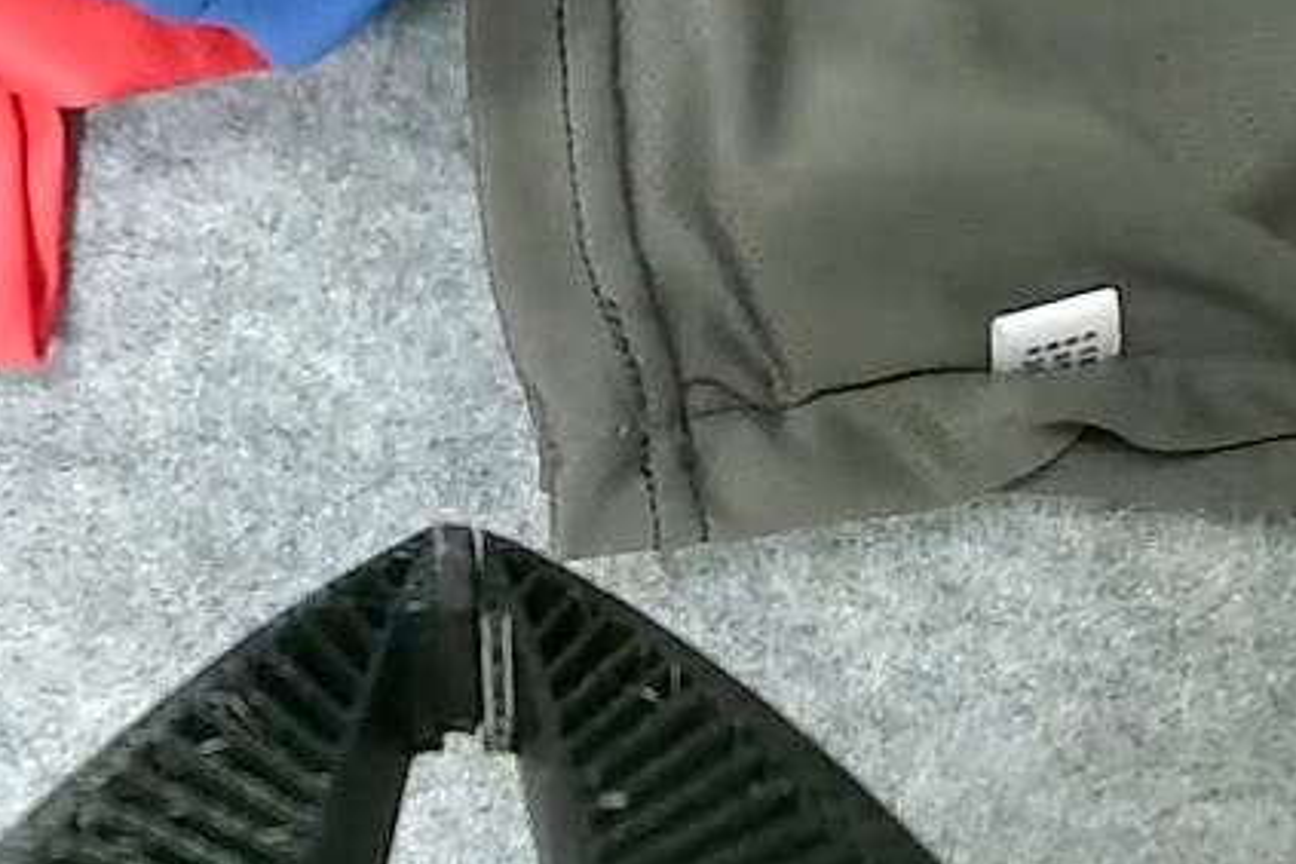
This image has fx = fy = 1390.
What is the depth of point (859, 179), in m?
0.18
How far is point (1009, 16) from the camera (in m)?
0.18
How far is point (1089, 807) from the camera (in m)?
0.20
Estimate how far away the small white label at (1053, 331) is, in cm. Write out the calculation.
Real span ≈ 1.8 cm
Edges: (986, 343), (1122, 320)
Apparent span = √((1122 − 986)² + (343 − 320)²) = 138 px
Distance from the camera = focal length × real span / apparent span = 1390 × 1.8 / 138 = 18.1 cm
